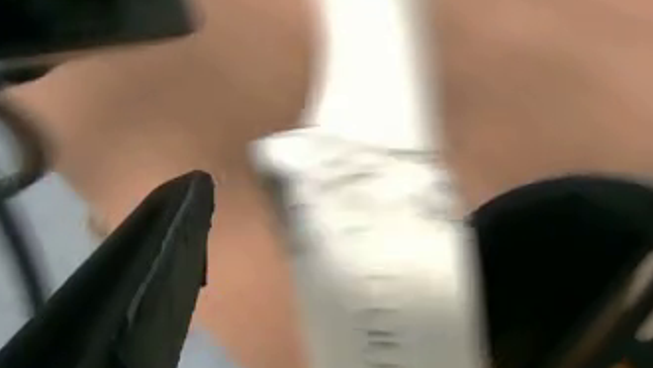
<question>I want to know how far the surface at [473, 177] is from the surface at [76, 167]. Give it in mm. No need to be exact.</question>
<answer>376 mm.</answer>
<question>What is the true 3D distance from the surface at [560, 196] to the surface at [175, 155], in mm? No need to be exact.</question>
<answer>444 mm.</answer>
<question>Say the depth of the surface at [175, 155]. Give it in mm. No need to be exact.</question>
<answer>632 mm.</answer>
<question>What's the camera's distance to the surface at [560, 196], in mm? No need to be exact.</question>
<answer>258 mm.</answer>
